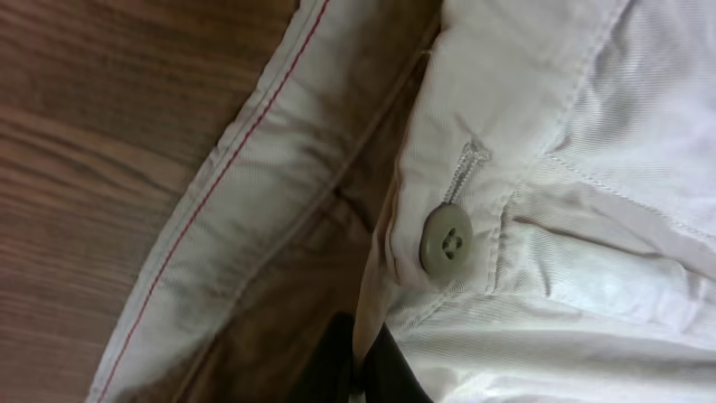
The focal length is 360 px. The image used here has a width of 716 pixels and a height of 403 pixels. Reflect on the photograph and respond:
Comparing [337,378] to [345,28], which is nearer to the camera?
[337,378]

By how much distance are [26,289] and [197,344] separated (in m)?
0.070

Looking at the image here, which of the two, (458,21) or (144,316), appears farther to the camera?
(144,316)

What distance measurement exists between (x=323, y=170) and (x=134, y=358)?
0.125 m

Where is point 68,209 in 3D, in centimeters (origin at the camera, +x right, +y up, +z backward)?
(-10.7, -0.3, -13.2)

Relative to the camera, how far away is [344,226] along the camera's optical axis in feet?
0.477

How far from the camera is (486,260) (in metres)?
0.144

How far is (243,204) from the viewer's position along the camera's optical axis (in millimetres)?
137

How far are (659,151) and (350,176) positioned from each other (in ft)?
0.402

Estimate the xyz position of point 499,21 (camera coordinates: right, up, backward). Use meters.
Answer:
(0.045, 0.058, -0.116)

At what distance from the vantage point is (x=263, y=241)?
0.145 meters

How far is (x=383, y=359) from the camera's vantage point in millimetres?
68

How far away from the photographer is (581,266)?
156 mm

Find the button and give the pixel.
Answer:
[445,240]

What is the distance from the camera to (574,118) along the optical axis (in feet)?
0.435

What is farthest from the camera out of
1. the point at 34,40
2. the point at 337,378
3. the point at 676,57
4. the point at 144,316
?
the point at 144,316

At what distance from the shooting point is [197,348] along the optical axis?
0.166 m

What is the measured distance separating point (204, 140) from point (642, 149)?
0.543ft
